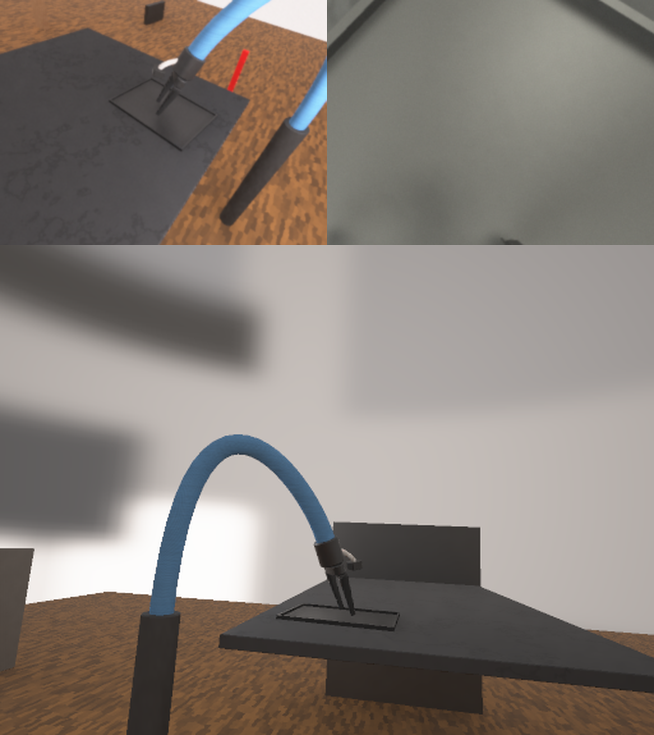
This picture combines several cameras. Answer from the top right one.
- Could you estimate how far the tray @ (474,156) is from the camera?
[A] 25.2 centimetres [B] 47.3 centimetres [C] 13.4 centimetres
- [C] 13.4 centimetres
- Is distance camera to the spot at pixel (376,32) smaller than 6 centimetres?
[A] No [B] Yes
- [A] No
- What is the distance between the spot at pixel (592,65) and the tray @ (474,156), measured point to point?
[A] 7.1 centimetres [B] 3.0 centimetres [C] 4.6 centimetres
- [A] 7.1 centimetres
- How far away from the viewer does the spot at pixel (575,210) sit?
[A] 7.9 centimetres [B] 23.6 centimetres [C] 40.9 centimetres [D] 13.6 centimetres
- [D] 13.6 centimetres
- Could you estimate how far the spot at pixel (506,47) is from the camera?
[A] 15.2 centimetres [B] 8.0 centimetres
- [A] 15.2 centimetres
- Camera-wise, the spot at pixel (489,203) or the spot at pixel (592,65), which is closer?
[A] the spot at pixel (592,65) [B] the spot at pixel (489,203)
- [B] the spot at pixel (489,203)
